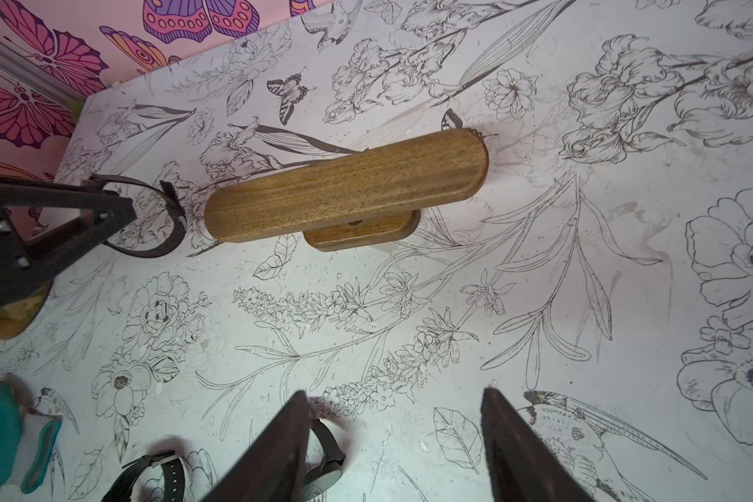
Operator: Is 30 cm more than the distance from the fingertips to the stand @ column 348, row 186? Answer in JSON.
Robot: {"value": true}
